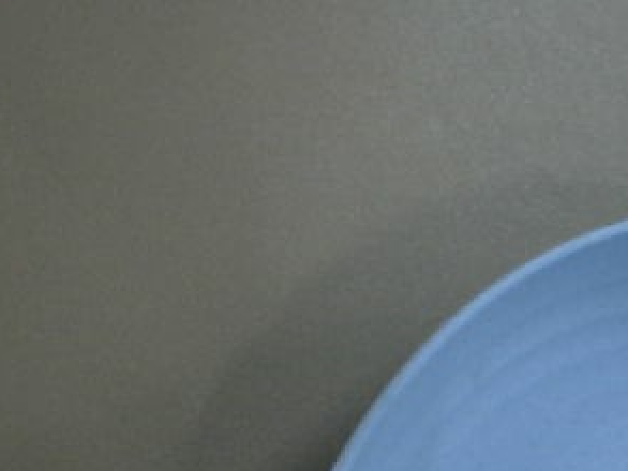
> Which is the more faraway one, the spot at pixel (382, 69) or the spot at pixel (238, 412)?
The spot at pixel (382, 69)
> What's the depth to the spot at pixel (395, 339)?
Roughly 20.8 centimeters
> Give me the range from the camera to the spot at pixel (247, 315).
Roughly 20.1 centimeters
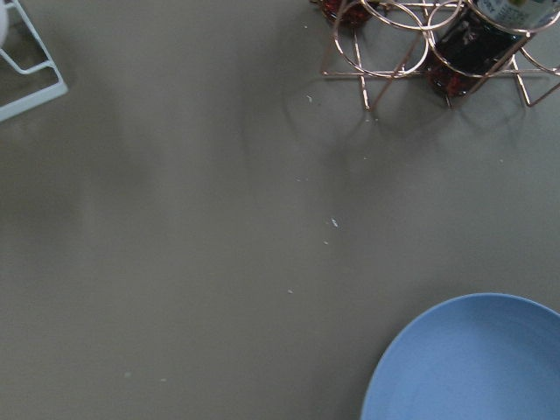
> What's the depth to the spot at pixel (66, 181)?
Roughly 34.3 centimeters
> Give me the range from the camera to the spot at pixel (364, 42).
Roughly 42.5 centimeters
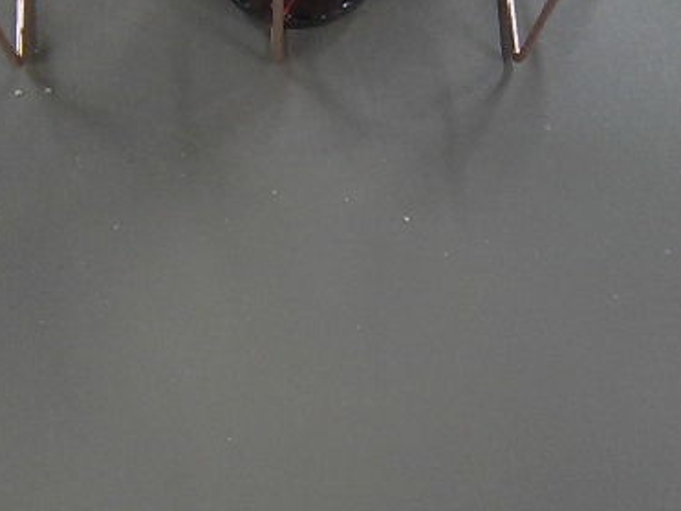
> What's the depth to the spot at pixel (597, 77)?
Roughly 32.8 centimeters
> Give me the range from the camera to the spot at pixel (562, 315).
Roughly 30.2 centimeters
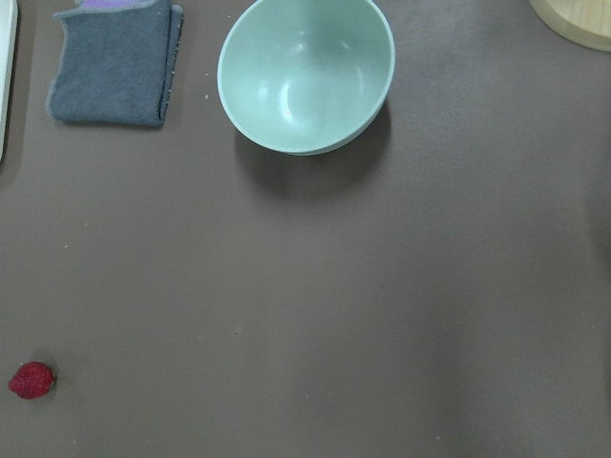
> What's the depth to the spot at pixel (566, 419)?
Roughly 30.4 centimeters
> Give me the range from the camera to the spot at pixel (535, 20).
Roughly 34.5 centimeters
